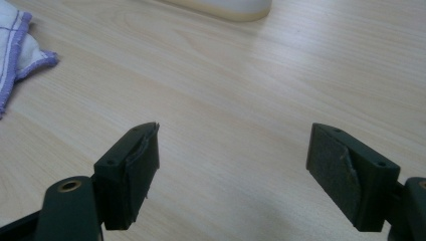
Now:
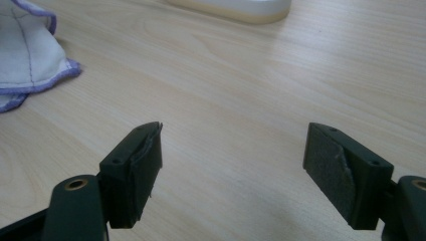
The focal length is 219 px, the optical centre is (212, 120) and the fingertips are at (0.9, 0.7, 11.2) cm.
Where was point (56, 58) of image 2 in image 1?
[28, 48]
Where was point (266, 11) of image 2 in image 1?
[248, 9]
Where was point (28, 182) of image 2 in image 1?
[0, 182]
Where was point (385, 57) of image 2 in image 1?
[356, 58]
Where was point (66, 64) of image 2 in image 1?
[41, 54]
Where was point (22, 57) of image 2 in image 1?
out of view
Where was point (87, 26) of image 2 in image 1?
[64, 17]
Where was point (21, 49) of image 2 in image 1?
out of view
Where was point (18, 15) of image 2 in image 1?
out of view
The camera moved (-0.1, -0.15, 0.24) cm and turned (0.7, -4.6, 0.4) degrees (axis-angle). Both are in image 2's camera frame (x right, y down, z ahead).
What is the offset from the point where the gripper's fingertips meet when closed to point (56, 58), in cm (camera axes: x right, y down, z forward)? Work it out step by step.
Match in image 1: (28, 48)
Lens distortion: small
Corrected for the turn = (28, 48) rotated by (-0.7, 4.6, -0.4) degrees = (56, 56)
Parallax in y = 56 - 58 = -2 px, too small to triangulate
Depth by eye: about 21.4 cm
Right of the camera: about -15.4 cm
Down from the camera: about -6.2 cm
Offset = (right, down, depth) - fingertips = (-15.4, -6.2, 21.4) - (0.9, 0.7, 11.2) = (-16.3, -6.9, 10.2) cm
If I closed now, would that point be between the fingertips? no
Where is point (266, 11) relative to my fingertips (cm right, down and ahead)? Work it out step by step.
Match in image 1: (248, 9)
Lens distortion: small
Corrected for the turn = (248, 9) rotated by (-0.7, 4.6, -0.4) degrees = (265, 10)
Parallax in x = 265 - 266 = -1 px, too small to triangulate
Depth by eye: about 21.8 cm
Right of the camera = (x - centre x) * depth / focal length = (266 - 212) * 21.8 / 219 = 5.4 cm
Down from the camera = (y - centre y) * depth / focal length = (11 - 120) * 21.8 / 219 = -10.9 cm
Offset = (right, down, depth) - fingertips = (5.4, -10.9, 21.8) - (0.9, 0.7, 11.2) = (4.5, -11.6, 10.6) cm
If I closed now, would that point be between the fingertips? no
